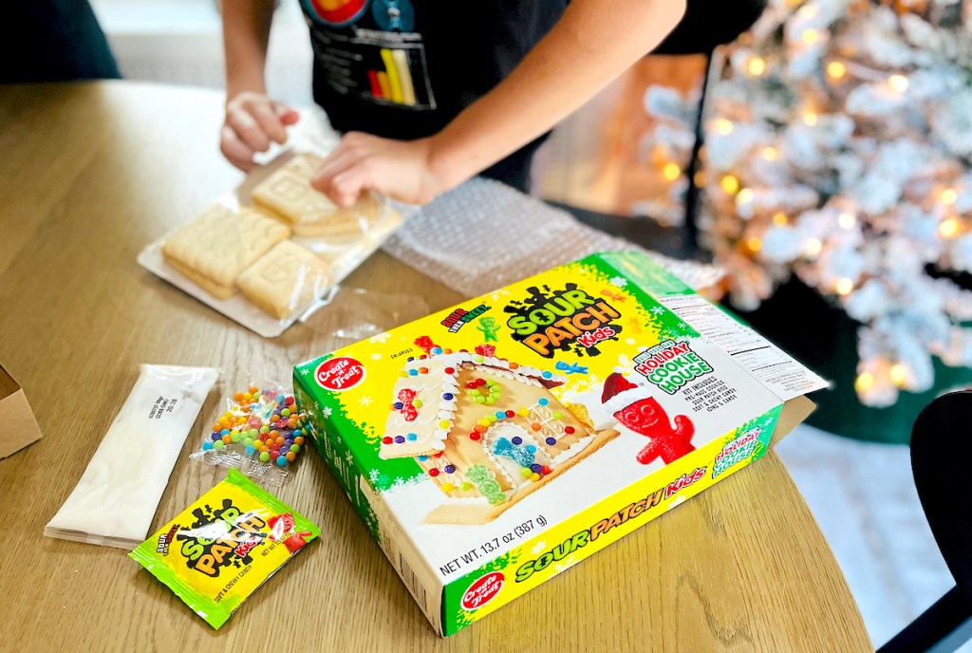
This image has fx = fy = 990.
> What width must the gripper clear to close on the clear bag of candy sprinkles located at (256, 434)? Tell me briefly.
6.1 cm, roughly.
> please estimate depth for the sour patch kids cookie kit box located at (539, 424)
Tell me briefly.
It's 50.8 cm away.
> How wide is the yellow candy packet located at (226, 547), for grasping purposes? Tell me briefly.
I'd say 7.6 cm.
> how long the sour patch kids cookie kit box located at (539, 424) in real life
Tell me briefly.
It's about 23.8 cm long.
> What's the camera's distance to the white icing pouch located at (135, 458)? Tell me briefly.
The camera is 54.6 cm from the white icing pouch located at (135, 458).
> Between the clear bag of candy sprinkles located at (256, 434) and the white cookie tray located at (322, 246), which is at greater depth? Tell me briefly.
The white cookie tray is the farther one.
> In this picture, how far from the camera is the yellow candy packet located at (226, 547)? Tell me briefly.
Its depth is about 50.0 cm.
